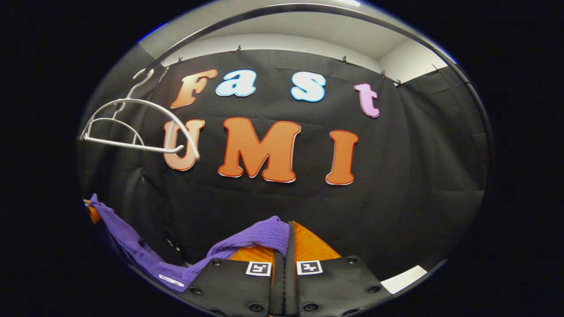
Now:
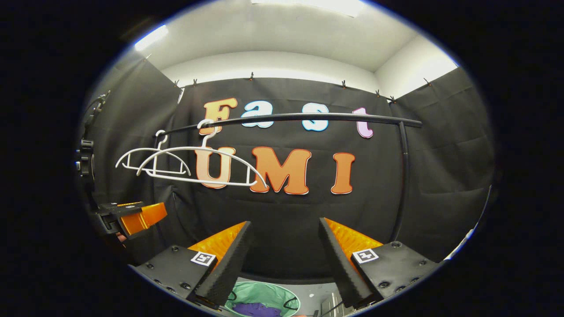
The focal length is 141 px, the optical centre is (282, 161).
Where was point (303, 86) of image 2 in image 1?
[296, 57]
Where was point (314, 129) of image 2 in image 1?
[306, 99]
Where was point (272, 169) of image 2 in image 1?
[248, 146]
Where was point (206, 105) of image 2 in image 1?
[184, 79]
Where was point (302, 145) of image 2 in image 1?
[289, 118]
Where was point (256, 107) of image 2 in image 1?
[237, 76]
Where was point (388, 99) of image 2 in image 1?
[395, 82]
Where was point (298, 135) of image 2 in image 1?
[284, 106]
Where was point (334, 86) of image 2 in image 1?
[333, 60]
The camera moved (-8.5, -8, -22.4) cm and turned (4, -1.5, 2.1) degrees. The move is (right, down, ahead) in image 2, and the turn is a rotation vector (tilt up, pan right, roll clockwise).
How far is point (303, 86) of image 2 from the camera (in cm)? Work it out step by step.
In image 1: (296, 57)
Lens distortion: too large to triangulate
Estimated depth ≈ 99.9 cm
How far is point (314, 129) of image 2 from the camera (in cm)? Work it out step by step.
In image 1: (306, 99)
Lens distortion: too large to triangulate
Estimated depth ≈ 93.9 cm
